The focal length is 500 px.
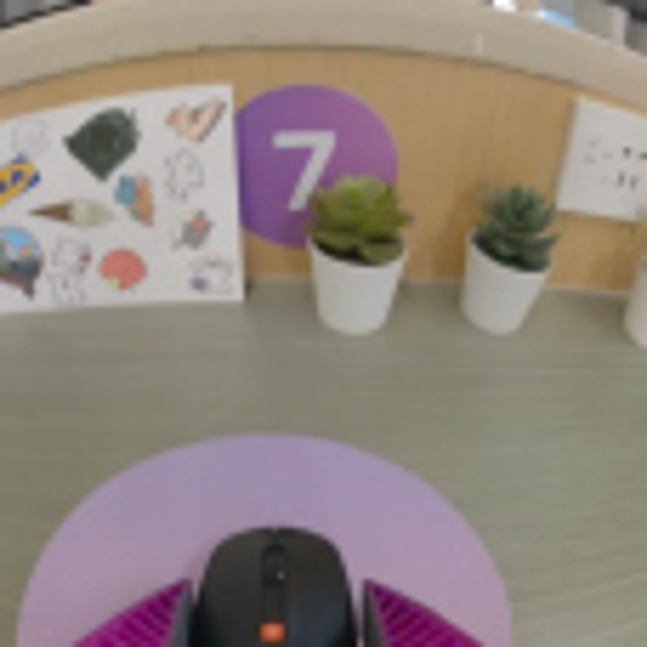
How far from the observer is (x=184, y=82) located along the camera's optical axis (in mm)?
269

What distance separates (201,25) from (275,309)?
0.197m

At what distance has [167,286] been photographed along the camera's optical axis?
34.1cm

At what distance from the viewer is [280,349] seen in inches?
12.52

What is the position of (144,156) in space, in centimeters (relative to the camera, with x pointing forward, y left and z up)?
(29.0, 10.9, 11.0)

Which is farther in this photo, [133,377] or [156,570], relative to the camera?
[133,377]

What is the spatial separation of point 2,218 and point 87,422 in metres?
0.168

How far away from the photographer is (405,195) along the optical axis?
13.03 inches

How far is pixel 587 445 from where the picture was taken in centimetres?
27.0

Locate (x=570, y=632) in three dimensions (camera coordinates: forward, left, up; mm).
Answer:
(185, -127, -143)

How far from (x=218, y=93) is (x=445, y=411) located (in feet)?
0.763

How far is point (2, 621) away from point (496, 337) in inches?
13.72

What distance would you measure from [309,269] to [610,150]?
0.809 ft

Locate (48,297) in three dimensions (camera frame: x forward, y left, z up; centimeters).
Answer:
(33.7, 20.6, 2.5)

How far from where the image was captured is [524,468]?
0.843 feet

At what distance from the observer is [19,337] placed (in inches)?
12.56

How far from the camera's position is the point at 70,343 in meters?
0.316

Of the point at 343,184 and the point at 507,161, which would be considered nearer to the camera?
the point at 343,184

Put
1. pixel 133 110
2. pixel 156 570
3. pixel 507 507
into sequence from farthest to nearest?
1. pixel 133 110
2. pixel 507 507
3. pixel 156 570

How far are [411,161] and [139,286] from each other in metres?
0.207

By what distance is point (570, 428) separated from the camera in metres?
0.280

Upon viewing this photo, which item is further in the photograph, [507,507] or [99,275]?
[99,275]

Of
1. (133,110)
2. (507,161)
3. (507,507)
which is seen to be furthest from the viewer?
(507,161)
